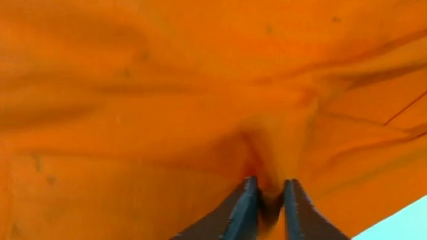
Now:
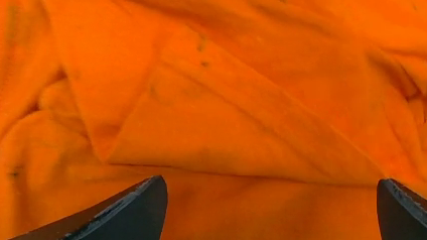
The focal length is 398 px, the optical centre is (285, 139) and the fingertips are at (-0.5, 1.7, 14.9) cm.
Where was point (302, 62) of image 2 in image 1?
[167, 126]
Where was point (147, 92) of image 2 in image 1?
[10, 235]
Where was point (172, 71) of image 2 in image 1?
[26, 201]
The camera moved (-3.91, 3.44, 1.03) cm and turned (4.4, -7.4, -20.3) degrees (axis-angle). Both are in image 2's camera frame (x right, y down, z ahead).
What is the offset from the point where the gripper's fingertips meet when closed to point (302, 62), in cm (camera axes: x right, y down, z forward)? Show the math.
Match in image 1: (167, 126)
Lens distortion: small
With the camera's turn undone = (167, 126) rotated by (-4.4, 7.4, 20.3) degrees = (227, 126)
Parallax in x = 227 - 302 = -75 px
Pixels from centre = 227 - 285 = -58 px
Depth = (focal length * move right - pixels from centre * move ahead) / parallax = (398 * (-3.91) - (-58) * 1.03) / (-75) = (-1556.18 - (-59.74)) / (-75) = -1496.44 / (-75) = 20.0 cm
Right of the camera = (x - centre x) * depth / focal length = (302 - 285) * 20.0 / 398 = 0.9 cm
Down from the camera = (y - centre y) * depth / focal length = (62 - 139) * 20.0 / 398 = -3.9 cm
Offset = (right, down, depth) - fingertips = (0.9, -3.9, 20.0) - (-0.5, 1.7, 14.9) = (1.4, -5.6, 5.1) cm
If I closed now, would that point be between the fingertips? no
